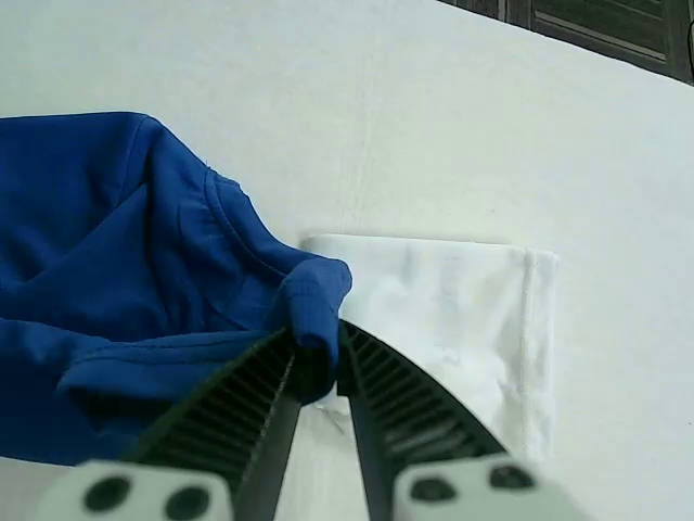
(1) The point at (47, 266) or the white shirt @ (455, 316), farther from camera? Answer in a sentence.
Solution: Comparing how far the point at (47, 266) and the white shirt @ (455, 316) are from the camera, the farther is the white shirt @ (455, 316).
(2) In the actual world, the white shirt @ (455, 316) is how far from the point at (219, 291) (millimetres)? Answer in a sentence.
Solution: The white shirt @ (455, 316) and the point at (219, 291) are 146 mm apart.
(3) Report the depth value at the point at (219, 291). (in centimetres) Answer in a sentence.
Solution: The point at (219, 291) lies at roughly 26.3 cm from the camera.
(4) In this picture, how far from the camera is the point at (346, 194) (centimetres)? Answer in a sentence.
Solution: In camera coordinates, the point at (346, 194) has a depth of 33.2 cm.
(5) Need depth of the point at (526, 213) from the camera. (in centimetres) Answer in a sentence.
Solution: The distance between the lens and the point at (526, 213) is 36.6 cm.
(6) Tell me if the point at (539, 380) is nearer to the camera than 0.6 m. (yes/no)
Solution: yes
